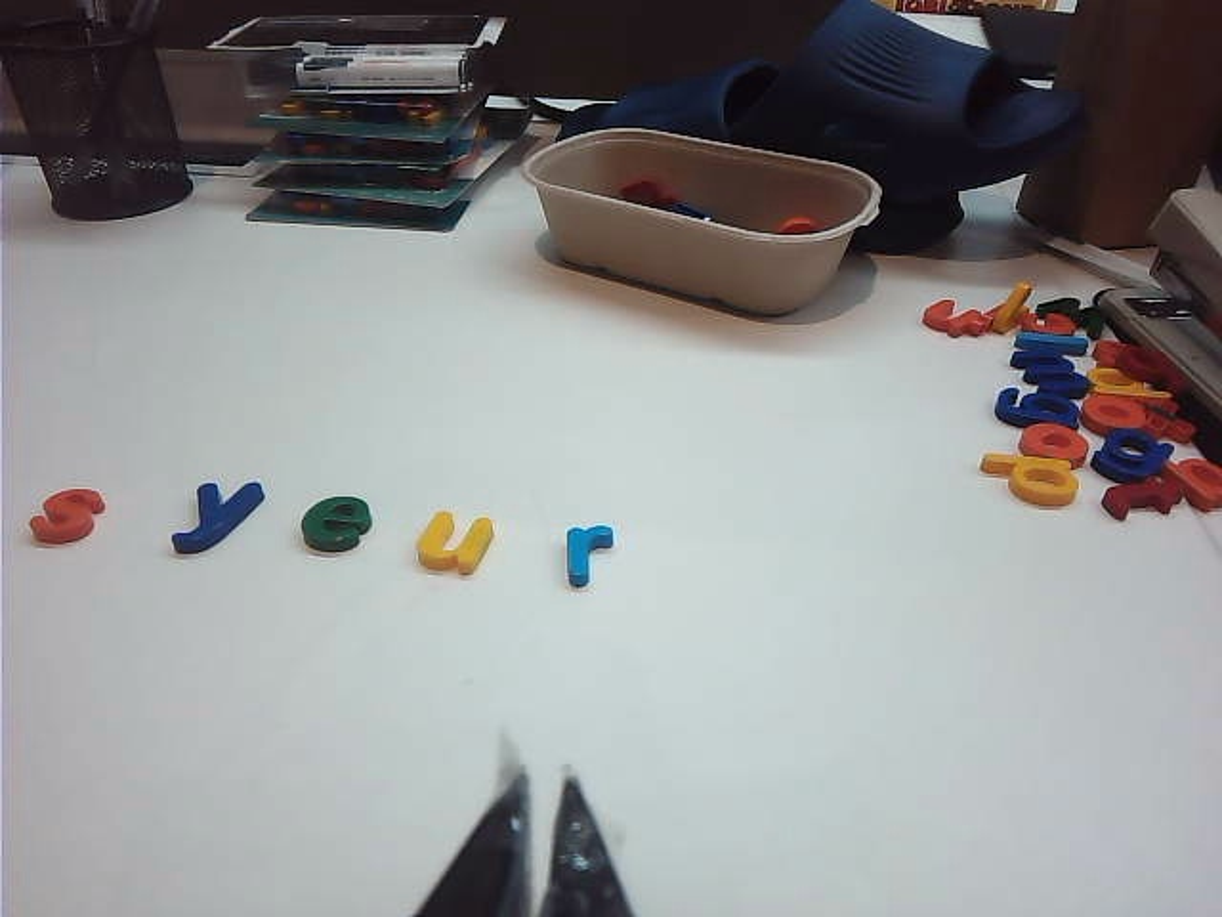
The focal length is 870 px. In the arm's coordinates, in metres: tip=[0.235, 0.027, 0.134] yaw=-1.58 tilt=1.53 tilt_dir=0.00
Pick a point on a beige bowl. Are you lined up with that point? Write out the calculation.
Beige bowl: pixel (695, 226)
Where the gripper would land if lowered straight down: below the picture
Offset right in the picture ≈ 0.036 m
Offset up in the picture ≈ 0.349 m
Picture right, in the arm's axes = (cos(yaw), sin(yaw)) = (cos(-1.58), sin(-1.58)) = (-0.009, -1.000)
Picture up, in the arm's axes = (-sin(yaw), cos(yaw)) = (1.000, -0.009)
Move = offset right × picture right + offset up × picture up = 0.036 × (-0.009, -1.000) + 0.349 × (1.000, -0.009) = (0.349, -0.039) m
Target = tip + move = (0.235, 0.027) + (0.349, -0.039) = (0.584, -0.012) m
Distance to move = √(0.349² + (-0.039)²) = 0.351 m
Lined up (within 0.02 m)? 0.351 ≥ 0.02, so no
